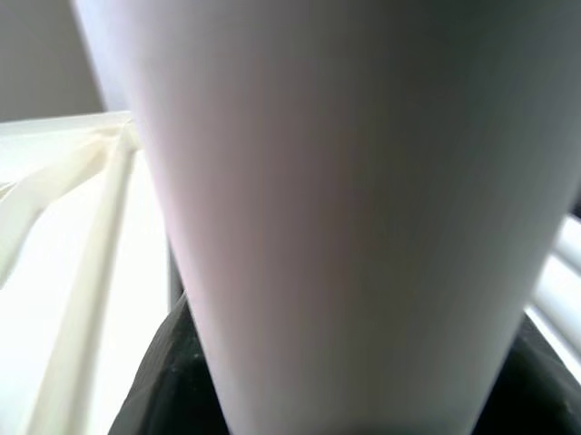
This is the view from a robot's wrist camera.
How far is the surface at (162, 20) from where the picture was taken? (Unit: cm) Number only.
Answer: 4.7
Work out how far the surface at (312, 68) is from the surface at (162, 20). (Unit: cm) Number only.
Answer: 2.1
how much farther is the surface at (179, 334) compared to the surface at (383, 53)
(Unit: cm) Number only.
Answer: 2.3
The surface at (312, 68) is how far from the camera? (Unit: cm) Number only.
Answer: 4.4
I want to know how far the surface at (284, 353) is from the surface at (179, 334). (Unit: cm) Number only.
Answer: 1.9
